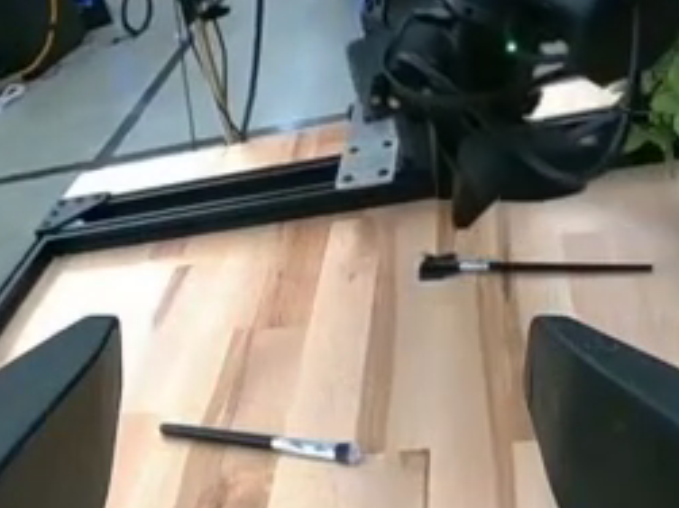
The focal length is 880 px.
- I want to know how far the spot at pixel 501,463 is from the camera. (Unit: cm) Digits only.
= 47.8
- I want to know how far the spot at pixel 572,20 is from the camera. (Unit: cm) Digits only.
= 42.4
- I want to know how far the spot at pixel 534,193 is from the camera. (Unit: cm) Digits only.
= 49.8
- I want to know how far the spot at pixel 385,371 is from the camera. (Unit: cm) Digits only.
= 56.0
